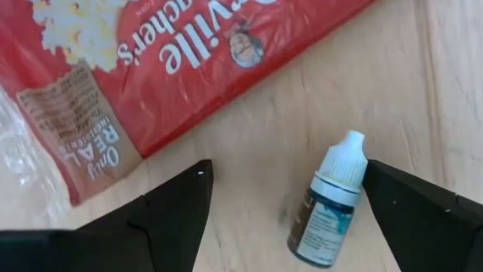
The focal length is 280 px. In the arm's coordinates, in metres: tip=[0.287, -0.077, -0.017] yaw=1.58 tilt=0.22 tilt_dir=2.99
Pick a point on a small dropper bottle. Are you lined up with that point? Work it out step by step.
Small dropper bottle: at (329, 208)
Where the gripper would land: (287, 170)
Offset right in the picture ≈ 0.012 m
Offset up in the picture ≈ -0.008 m
Picture right, in the arm's axes = (cos(yaw), sin(yaw)) = (cos(1.58), sin(1.58)) = (-0.009, 1.000)
Picture up, in the arm's axes = (-sin(yaw), cos(yaw)) = (-1.000, -0.009)
Move = offset right × picture right + offset up × picture up = 0.012 × (-0.009, 1.000) + (-0.008) × (-1.000, -0.009) = (0.008, 0.012) m
Goal = tip + move = (0.287, -0.077) + (0.008, 0.012) = (0.295, -0.065) m
Distance to move = √(0.008² + 0.012²) = 0.014 m
Lined up (within 0.02 m)? 0.014 < 0.02, so yes
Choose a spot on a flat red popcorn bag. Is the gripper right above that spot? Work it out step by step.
Flat red popcorn bag: at (159, 43)
Where the gripper would land: (287, 170)
Offset right in the picture ≈ -0.042 m
Offset up in the picture ≈ 0.045 m
Picture right, in the arm's axes = (cos(yaw), sin(yaw)) = (cos(1.58), sin(1.58)) = (-0.009, 1.000)
Picture up, in the arm's axes = (-sin(yaw), cos(yaw)) = (-1.000, -0.009)
Move = offset right × picture right + offset up × picture up = -0.042 × (-0.009, 1.000) + 0.045 × (-1.000, -0.009) = (-0.045, -0.042) m
Goal = tip + move = (0.287, -0.077) + (-0.045, -0.042) = (0.242, -0.119) m
Distance to move = √((-0.045)² + (-0.042)²) = 0.062 m
Lined up (within 0.02 m)? 0.062 ≥ 0.02, so no
